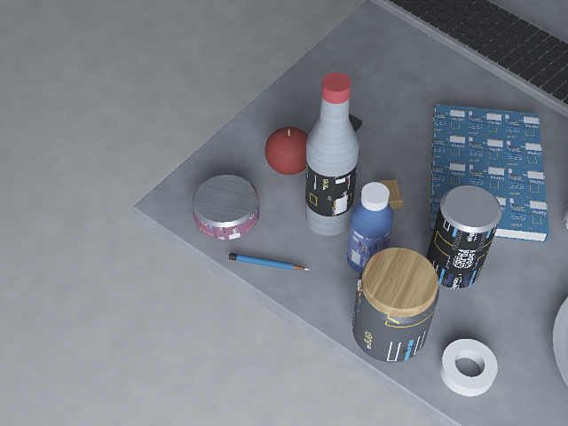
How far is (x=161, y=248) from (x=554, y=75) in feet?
3.354

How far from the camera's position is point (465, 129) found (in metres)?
0.989

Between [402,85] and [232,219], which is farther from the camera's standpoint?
[402,85]

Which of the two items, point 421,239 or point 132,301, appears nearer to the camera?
point 421,239

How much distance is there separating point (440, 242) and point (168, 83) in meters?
1.460

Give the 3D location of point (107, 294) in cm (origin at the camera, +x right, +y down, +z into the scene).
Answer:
(-41.1, 18.9, 167.0)

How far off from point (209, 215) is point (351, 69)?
1.189 feet

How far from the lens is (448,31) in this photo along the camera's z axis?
3.681 ft

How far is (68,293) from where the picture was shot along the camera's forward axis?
1.673 meters

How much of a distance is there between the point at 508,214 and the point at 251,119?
380 mm

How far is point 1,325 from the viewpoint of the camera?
162.4 cm

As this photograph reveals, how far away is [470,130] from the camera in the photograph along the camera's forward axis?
98.7 centimetres

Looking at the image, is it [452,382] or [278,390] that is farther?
[278,390]

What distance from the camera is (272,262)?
2.862 feet

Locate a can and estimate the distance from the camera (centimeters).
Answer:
(463, 234), 76.7 centimeters

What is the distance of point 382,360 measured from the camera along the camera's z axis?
0.792m

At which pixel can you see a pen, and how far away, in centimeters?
(264,262), 87.3 centimeters

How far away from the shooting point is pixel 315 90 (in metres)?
1.068

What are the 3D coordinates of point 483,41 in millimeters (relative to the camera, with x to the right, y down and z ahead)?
(307, -265, 1105)
